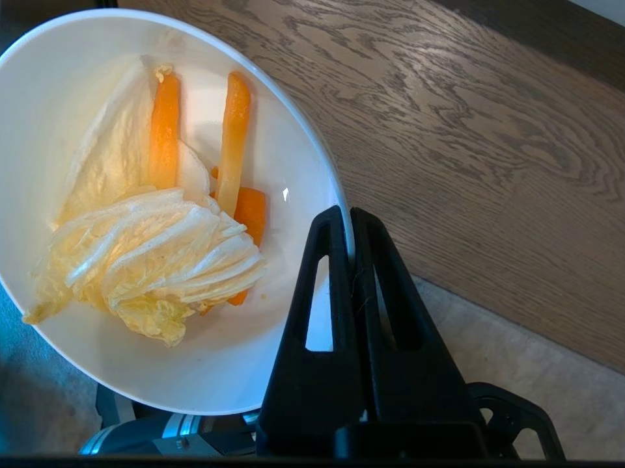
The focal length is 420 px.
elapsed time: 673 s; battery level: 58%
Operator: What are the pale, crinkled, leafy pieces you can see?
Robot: They look like pieces of cabbage.
Operator: Give me the range from the camera to point (x=79, y=272). Measure in cm.
Robot: 13.8 cm
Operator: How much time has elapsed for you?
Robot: 673 s
Operator: Estimate the distance from the camera to the dish at (x=25, y=129). Measure in cm.
Robot: 13.3 cm
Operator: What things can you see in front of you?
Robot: A white bowl, cabbage leaves, carrot pieces and black gripper fingers
Operator: I'd like the distance from the camera to point (x=519, y=200). Measure in cm.
Robot: 73.7 cm
Operator: Compute the depth of point (x=321, y=104) in camera coordinates. Measure in cm.
Robot: 72.8 cm
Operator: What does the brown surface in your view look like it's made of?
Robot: Wood with a visible grain
